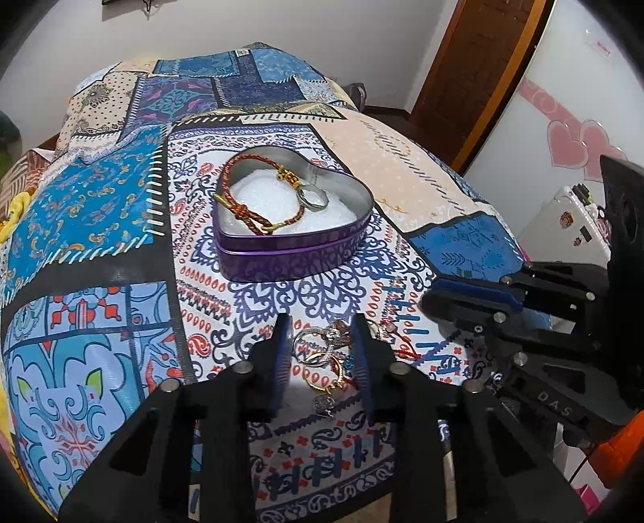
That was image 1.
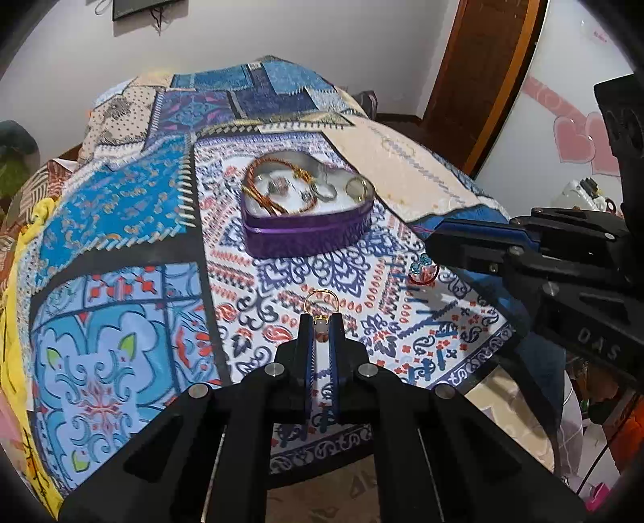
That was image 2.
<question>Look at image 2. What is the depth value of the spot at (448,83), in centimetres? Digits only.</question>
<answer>143.0</answer>
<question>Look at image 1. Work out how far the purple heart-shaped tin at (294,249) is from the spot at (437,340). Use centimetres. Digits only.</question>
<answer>9.5</answer>
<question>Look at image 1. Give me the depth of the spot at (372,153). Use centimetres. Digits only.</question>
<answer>27.3</answer>
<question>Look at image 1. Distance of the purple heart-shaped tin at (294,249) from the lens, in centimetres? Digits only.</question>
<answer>12.3</answer>
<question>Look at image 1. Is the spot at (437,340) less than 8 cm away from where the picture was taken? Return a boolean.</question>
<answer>false</answer>
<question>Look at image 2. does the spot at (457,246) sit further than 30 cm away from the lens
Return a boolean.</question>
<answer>false</answer>
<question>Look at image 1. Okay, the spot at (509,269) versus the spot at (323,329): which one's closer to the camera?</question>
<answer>spot at (323,329)</answer>
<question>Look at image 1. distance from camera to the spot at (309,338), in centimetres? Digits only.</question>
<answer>12.3</answer>
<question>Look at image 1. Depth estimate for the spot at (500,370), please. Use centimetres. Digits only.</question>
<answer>7.8</answer>
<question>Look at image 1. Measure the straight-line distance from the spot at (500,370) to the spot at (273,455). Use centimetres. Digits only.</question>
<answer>10.7</answer>
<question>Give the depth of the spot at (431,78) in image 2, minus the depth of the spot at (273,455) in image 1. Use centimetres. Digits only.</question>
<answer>147.3</answer>
